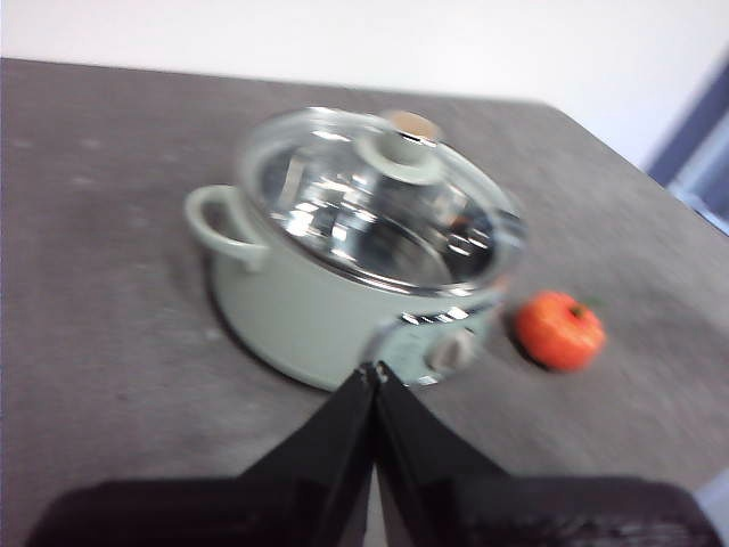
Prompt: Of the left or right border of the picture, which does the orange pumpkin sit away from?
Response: left

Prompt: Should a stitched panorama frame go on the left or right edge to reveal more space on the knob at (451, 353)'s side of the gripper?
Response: right

